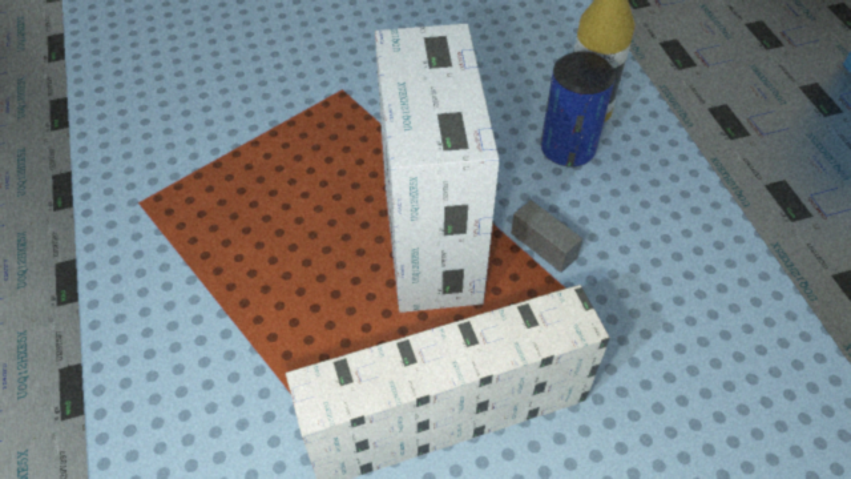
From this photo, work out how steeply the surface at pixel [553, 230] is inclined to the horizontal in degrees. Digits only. 0
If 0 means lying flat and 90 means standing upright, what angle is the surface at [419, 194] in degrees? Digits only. 90
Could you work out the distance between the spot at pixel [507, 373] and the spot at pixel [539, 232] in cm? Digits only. 22.2
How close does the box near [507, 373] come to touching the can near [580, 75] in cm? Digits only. 24.0
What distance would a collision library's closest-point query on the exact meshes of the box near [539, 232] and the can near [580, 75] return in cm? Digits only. 8.9
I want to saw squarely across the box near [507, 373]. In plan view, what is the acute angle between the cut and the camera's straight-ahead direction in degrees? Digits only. 19
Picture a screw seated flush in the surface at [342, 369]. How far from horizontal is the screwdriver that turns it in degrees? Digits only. 90
